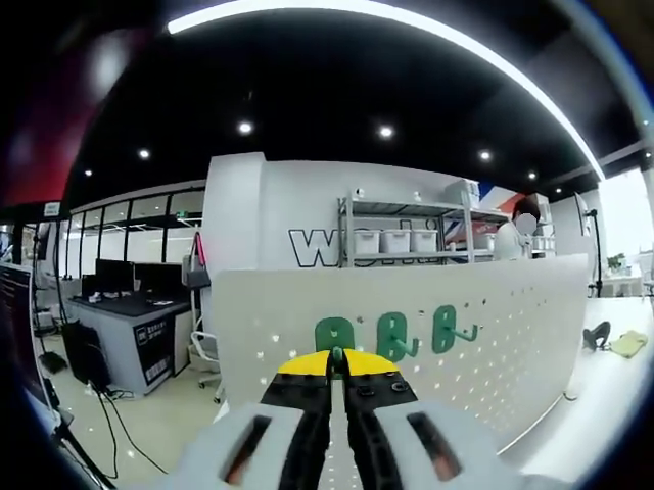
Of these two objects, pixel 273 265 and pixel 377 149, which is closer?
pixel 273 265

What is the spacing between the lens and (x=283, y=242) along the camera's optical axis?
8.433ft

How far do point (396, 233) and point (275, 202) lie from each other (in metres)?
1.518

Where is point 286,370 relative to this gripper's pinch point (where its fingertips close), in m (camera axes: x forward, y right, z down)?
(-0.034, -0.019, 0.007)

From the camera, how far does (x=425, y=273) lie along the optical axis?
16.5 centimetres

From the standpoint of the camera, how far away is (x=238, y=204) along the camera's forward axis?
2.272 metres

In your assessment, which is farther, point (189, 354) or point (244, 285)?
point (189, 354)

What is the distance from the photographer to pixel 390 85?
179.4 cm

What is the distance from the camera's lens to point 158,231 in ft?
9.025

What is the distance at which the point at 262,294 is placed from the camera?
0.149 meters

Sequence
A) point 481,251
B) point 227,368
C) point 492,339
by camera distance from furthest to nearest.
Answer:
point 481,251, point 492,339, point 227,368

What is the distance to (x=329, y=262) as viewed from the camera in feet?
8.559

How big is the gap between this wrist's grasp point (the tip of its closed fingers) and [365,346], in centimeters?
4.7

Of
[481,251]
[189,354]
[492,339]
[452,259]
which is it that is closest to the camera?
[492,339]

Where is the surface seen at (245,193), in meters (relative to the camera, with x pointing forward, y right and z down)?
(2.297, -1.003, -0.651)

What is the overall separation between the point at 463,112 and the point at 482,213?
140.7 centimetres

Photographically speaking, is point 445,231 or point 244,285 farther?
point 445,231

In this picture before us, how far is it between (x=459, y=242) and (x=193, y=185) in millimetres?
4218

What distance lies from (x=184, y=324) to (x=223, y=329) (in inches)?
90.16

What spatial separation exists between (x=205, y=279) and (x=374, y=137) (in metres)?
2.791

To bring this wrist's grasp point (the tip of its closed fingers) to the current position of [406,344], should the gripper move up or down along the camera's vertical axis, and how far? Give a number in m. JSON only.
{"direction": "down", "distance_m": 0.026}

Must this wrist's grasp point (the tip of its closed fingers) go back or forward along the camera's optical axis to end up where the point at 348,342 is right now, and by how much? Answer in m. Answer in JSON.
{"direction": "forward", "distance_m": 0.023}

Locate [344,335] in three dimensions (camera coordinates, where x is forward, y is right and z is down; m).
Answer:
(0.149, 0.009, 0.062)

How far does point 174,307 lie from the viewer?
165.5 centimetres

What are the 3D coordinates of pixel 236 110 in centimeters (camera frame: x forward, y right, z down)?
(205.7, -117.8, -170.7)

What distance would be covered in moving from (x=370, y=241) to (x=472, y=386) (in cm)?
199.1

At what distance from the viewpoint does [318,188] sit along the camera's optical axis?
2.693 meters
